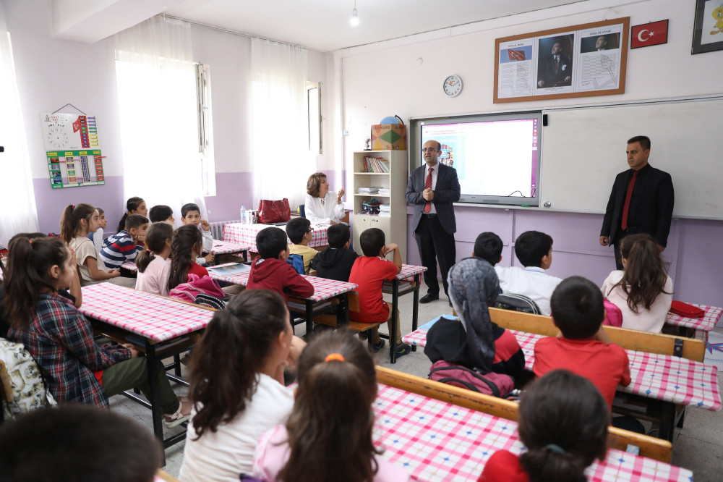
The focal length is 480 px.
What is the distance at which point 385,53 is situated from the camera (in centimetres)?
645

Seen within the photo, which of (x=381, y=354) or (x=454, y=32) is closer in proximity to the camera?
(x=381, y=354)

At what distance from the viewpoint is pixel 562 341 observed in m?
1.68

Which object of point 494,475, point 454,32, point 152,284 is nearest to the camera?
point 494,475

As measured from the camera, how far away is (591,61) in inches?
190

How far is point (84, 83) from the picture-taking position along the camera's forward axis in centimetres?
477

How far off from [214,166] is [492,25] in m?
3.65

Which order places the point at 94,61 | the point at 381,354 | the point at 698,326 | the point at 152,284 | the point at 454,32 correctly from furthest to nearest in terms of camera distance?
the point at 454,32
the point at 94,61
the point at 381,354
the point at 152,284
the point at 698,326

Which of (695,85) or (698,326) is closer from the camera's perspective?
(698,326)

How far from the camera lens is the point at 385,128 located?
20.2ft

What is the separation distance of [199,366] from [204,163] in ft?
17.0

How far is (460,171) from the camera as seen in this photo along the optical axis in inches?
235

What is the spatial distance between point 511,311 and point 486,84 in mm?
3941

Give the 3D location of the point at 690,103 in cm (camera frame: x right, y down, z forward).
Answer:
(296, -123, 434)

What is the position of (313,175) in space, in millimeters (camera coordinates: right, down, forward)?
(-582, -791, 5840)

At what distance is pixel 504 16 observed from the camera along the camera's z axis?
534 cm

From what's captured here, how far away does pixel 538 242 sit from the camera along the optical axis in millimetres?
2734

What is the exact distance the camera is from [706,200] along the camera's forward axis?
14.3 feet

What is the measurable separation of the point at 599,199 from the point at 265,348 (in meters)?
4.58

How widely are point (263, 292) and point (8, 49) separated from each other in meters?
4.46

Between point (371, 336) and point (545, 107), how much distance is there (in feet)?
10.6

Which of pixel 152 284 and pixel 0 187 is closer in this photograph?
pixel 152 284

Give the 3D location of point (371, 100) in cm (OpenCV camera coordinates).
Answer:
(14, -194, 668)
